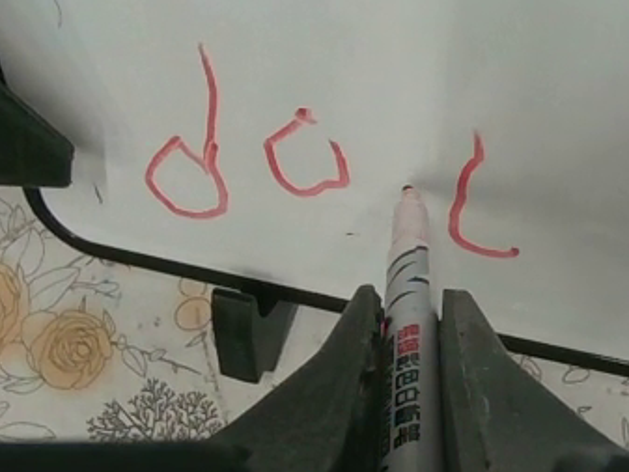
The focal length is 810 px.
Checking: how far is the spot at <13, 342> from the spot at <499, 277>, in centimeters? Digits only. 17.0
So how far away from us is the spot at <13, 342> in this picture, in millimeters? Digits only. 289
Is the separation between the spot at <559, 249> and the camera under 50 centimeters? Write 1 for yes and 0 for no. 1
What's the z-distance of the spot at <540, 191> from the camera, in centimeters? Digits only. 19.2
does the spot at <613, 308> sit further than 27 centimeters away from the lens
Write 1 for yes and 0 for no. 0
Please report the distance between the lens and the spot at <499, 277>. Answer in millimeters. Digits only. 212
